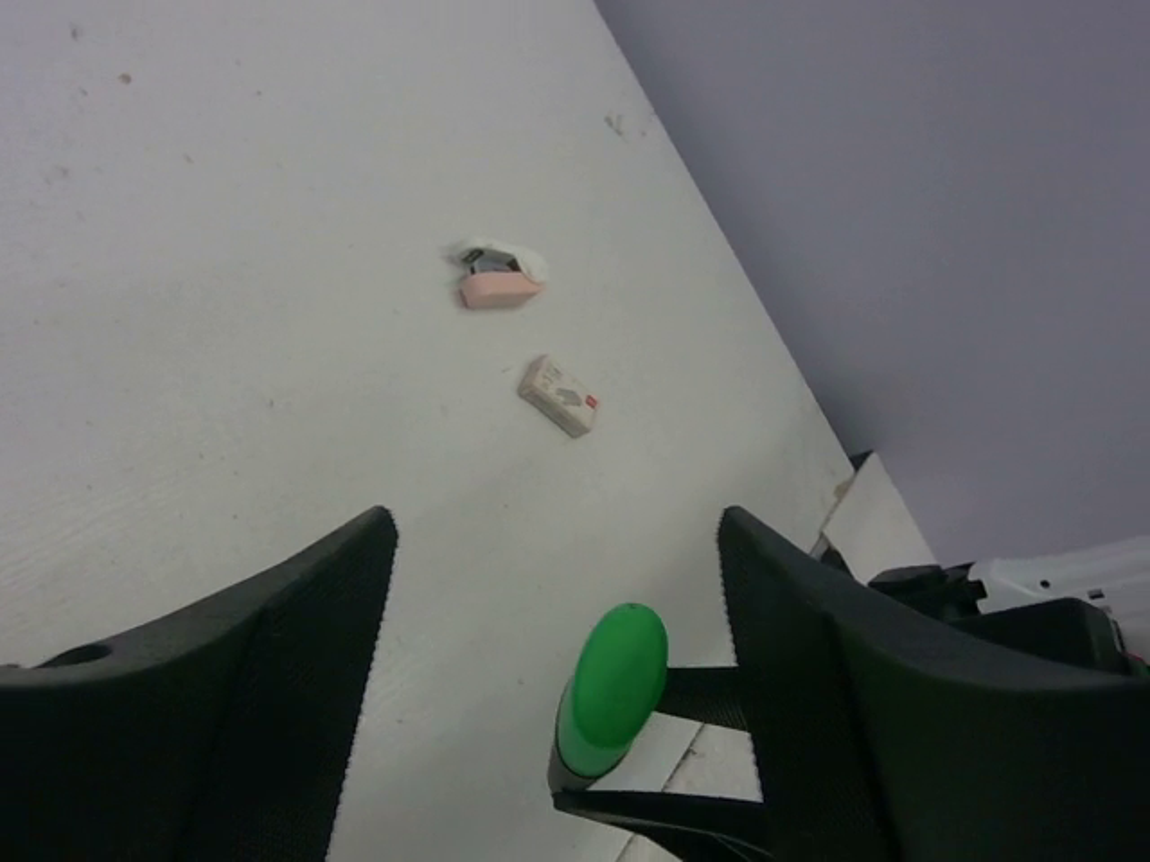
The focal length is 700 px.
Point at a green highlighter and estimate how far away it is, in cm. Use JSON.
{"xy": [613, 692], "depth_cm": 13.6}
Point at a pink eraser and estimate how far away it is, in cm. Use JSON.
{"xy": [486, 288], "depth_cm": 44.7}
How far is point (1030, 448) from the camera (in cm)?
71.6
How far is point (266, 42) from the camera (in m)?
0.42
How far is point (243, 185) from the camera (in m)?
0.38
